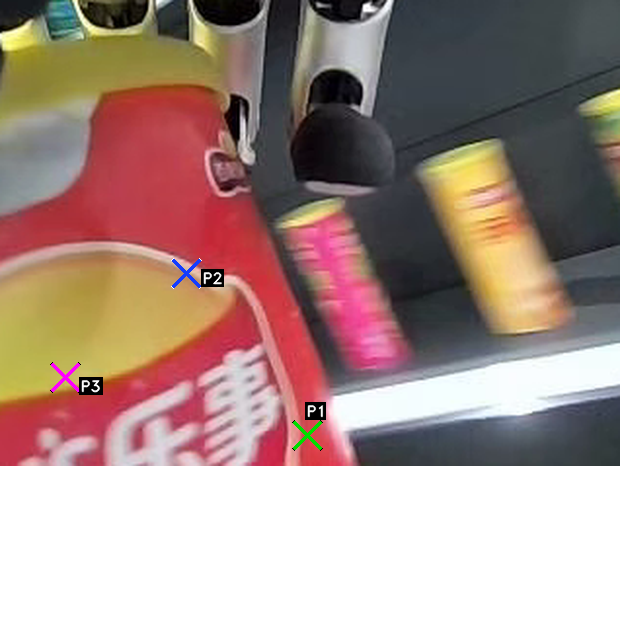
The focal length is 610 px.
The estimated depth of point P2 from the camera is 8.4 cm.
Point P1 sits 9.4 cm from the camera.
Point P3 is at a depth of 7.7 cm.
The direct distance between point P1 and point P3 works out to 3.6 cm.
